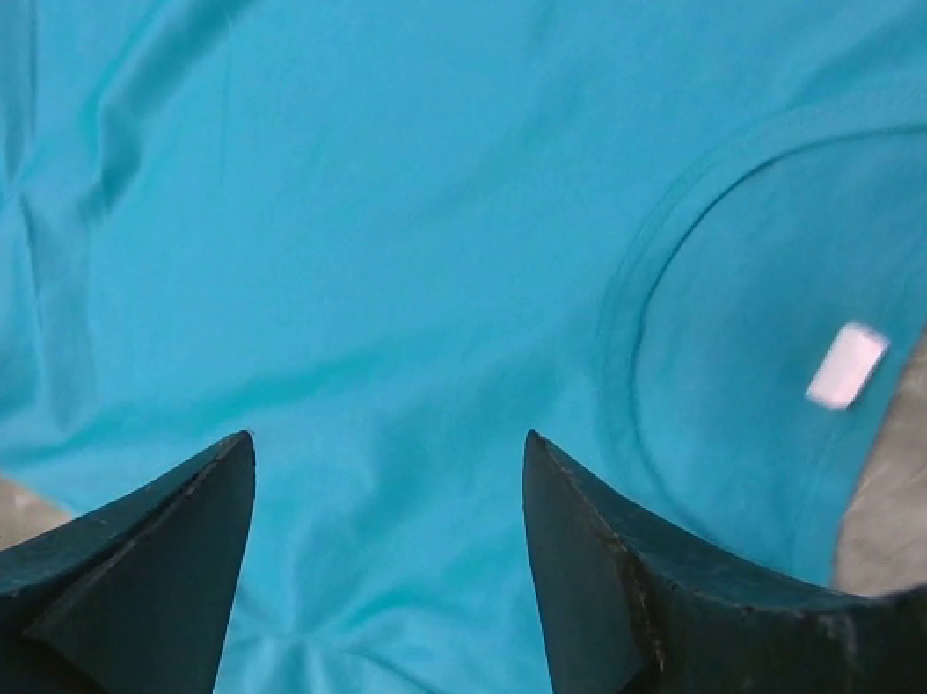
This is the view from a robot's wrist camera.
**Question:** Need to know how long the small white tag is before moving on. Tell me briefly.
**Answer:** I'd say 28 mm.

